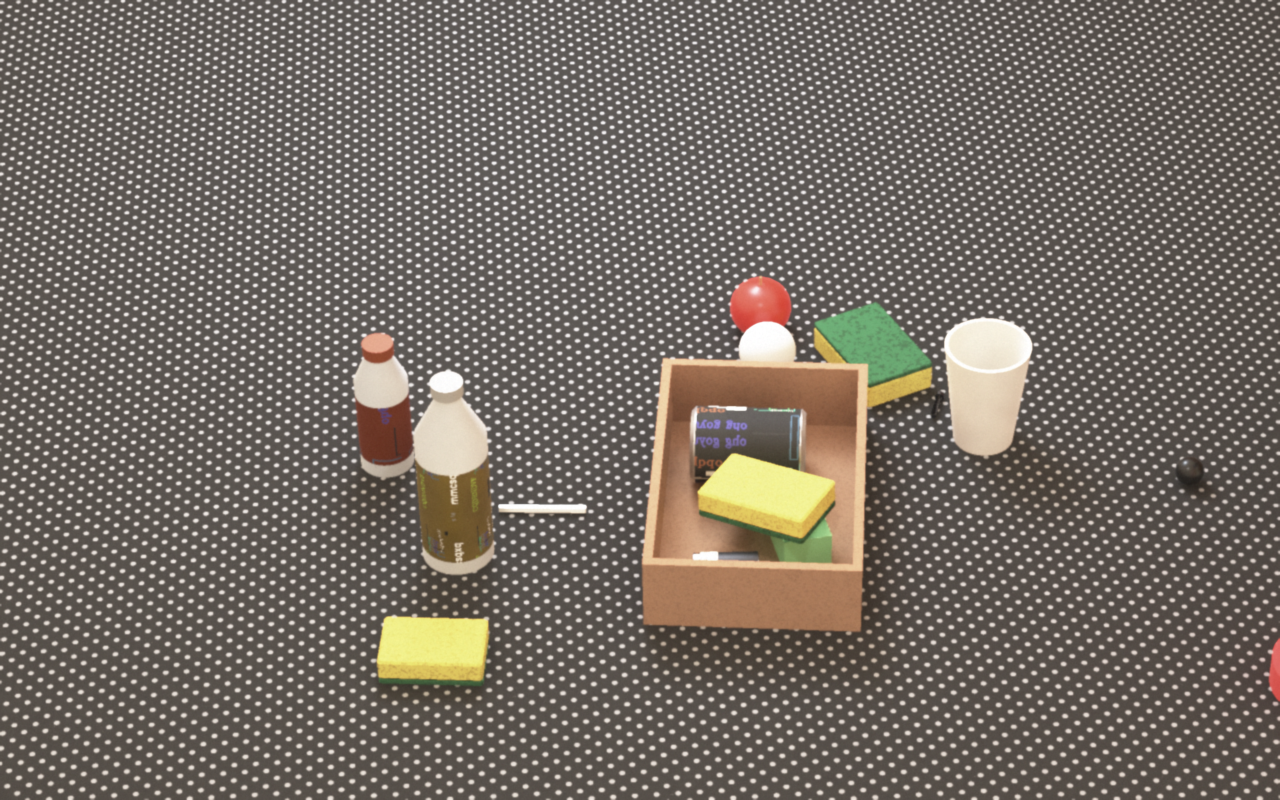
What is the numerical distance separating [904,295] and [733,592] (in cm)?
53.4

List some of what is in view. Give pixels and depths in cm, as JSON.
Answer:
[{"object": "sponge", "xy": [433, 651], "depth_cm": 301.2}]

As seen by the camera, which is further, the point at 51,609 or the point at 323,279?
the point at 323,279

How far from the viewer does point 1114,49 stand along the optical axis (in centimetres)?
379.9

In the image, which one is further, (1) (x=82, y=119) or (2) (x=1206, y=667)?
(1) (x=82, y=119)

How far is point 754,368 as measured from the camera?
3.246m

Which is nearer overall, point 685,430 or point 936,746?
point 936,746

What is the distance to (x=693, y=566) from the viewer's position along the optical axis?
9.919ft

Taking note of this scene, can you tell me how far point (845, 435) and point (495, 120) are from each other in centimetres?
66.8

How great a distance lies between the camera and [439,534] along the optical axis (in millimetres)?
3103

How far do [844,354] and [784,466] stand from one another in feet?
0.657

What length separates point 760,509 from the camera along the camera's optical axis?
308.3 cm

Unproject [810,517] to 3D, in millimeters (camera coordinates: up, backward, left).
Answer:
(-109, -3079, -158)

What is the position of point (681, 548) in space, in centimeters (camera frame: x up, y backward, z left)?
(-14.1, -314.9, -3.9)

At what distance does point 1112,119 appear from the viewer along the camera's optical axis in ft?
12.108

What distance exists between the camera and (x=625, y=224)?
11.668 ft

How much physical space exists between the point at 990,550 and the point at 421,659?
554mm

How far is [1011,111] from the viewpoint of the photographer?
3707mm
